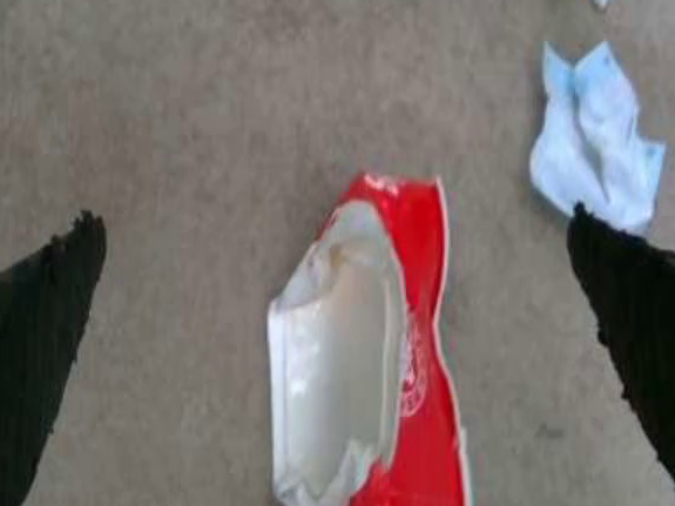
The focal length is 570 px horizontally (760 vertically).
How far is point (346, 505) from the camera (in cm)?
23.0
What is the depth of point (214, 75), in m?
0.28
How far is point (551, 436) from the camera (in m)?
0.32
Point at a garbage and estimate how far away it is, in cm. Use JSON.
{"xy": [370, 439], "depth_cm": 23.0}
